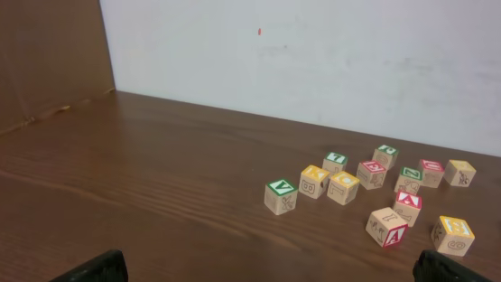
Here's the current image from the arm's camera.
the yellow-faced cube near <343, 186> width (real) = 36 millimetres
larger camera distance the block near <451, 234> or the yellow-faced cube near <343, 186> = the yellow-faced cube
